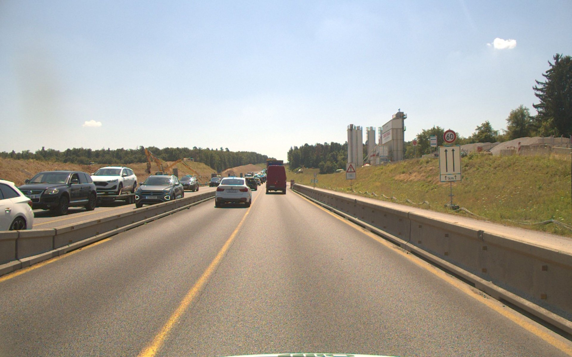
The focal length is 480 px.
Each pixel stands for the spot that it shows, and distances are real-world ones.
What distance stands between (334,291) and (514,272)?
7.61ft

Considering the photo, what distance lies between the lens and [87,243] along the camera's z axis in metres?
10.5

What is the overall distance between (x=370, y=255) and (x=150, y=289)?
4639 millimetres

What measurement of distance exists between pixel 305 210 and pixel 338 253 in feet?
43.5

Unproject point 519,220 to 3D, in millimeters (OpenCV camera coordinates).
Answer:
(8909, 1656, 18729)

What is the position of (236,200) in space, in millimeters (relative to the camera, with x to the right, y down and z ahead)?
(-2707, 1165, 23831)

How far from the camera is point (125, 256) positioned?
909cm

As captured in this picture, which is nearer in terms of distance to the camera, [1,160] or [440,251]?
[440,251]

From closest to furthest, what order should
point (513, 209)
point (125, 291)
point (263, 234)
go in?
point (125, 291), point (263, 234), point (513, 209)

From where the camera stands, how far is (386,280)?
24.0 ft

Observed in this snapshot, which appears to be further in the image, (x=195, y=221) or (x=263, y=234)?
(x=195, y=221)

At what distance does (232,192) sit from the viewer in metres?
23.9

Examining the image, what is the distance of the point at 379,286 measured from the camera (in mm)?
6915

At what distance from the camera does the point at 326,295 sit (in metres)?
6.33

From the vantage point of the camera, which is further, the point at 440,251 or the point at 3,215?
the point at 3,215

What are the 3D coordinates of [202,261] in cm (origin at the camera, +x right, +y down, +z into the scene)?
(-160, 149, 874)

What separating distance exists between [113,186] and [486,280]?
22610mm

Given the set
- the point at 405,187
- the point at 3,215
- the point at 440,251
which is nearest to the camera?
the point at 440,251

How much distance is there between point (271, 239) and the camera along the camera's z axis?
12025 mm

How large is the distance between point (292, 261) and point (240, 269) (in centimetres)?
121

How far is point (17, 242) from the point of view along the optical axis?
7.69 metres

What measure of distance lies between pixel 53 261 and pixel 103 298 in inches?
123

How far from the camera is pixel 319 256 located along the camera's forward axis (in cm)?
944
